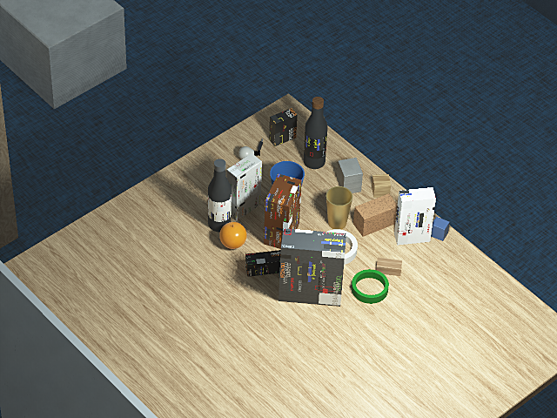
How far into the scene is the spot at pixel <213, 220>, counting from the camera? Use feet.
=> About 15.7 ft.
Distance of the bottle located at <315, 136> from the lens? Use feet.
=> That's 16.0 ft.
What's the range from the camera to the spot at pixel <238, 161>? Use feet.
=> It's roughly 16.4 ft from the lens.
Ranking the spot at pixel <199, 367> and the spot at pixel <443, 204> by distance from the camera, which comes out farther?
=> The spot at pixel <443, 204>, by depth.
